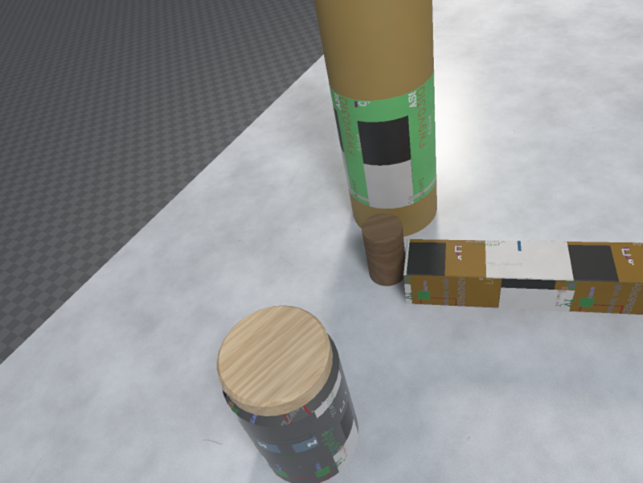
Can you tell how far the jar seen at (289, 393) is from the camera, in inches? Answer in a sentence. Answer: The depth at the jar seen at (289, 393) is 11 inches.
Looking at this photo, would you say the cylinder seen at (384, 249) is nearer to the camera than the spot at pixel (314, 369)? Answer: No.
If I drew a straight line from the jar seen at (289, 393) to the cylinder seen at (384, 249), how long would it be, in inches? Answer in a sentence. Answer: The cylinder seen at (384, 249) lies at a distance from the jar seen at (289, 393) of about 7 inches.
